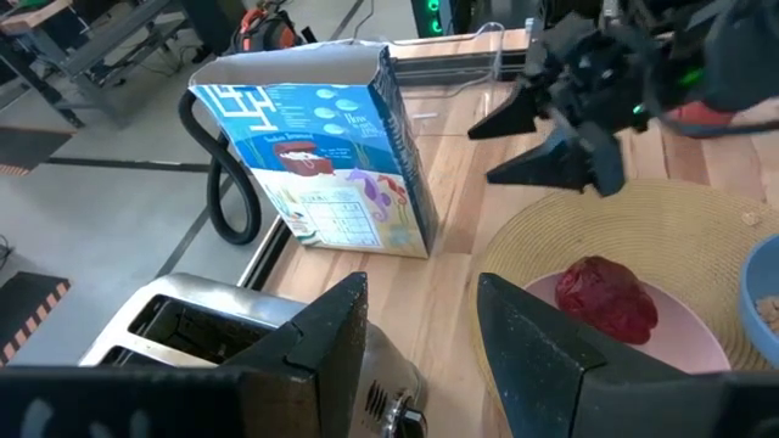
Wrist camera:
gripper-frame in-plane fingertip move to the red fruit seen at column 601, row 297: right: 177 millimeters / down: 128 millimeters
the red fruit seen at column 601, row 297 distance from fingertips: 303 millimeters
